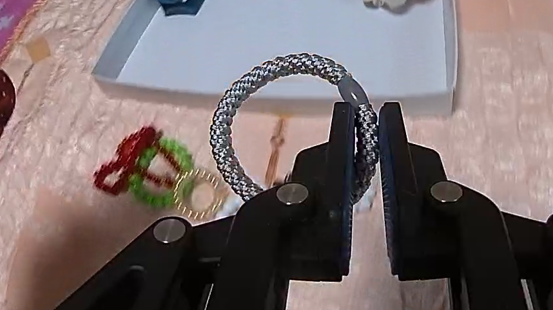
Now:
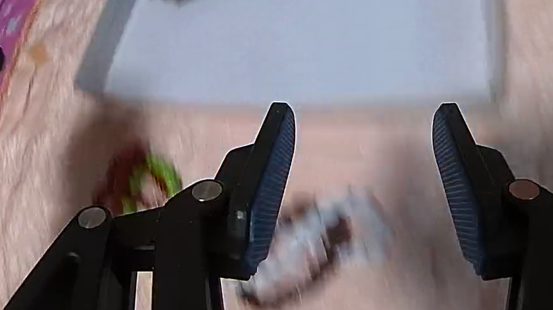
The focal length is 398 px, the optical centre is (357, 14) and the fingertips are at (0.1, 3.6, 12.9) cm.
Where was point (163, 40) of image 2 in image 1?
[177, 49]
